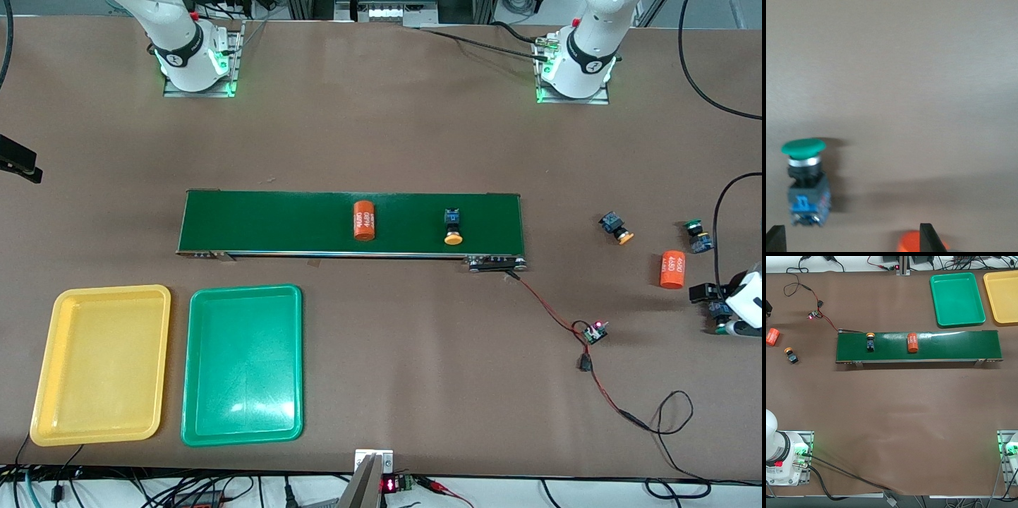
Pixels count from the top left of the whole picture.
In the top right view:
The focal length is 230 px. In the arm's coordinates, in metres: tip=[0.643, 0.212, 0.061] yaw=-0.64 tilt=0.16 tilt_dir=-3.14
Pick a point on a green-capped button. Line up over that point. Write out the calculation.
Green-capped button: at (805, 179)
Going straight down, the gripper lands at: (866, 192)
Offset right in the image ~ -0.051 m
Offset up in the image ~ 0.025 m
Image right, in the arm's axes = (cos(yaw), sin(yaw)) = (cos(-0.64), sin(-0.64)) = (0.802, -0.597)
Image up, in the arm's axes = (-sin(yaw), cos(yaw)) = (0.597, 0.802)
Move = offset right * image right + offset up * image up = -0.051 * (0.802, -0.597) + 0.025 * (0.597, 0.802) = (-0.026, 0.050) m
Goal = tip + move = (0.643, 0.212) + (-0.026, 0.050) = (0.617, 0.262) m
Length of the move = sqrt((-0.026)**2 + 0.050**2) = 0.056 m
Lined up before the move (within 0.02 m)? 0.056 >= 0.02, so no
